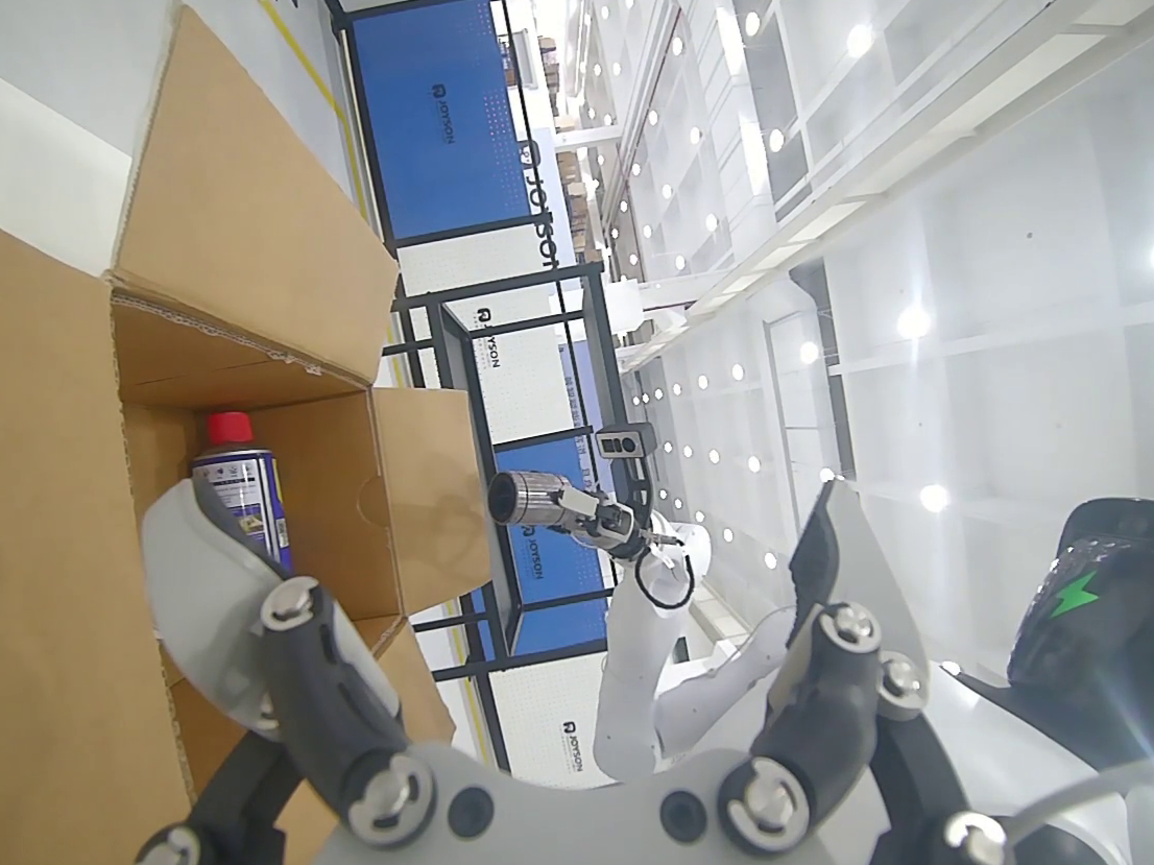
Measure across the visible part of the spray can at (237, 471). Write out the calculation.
Real size ≈ 13.9 cm
Edges: (206, 421), (291, 556)
Size in the image = √((291 - 206)² + (556 - 421)²) = 160 px
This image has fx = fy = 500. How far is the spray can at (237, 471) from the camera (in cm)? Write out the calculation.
Depth = focal length × real size / size in the image = 500 × 13.9 / 160 = 43.4 cm
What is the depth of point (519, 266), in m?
3.42
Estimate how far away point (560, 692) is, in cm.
322.6
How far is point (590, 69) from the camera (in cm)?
528.9
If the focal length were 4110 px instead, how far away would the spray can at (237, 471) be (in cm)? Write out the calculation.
Depth = focal length × real size / size in the image = 4110 × 13.9 / 160 = 357.1 cm
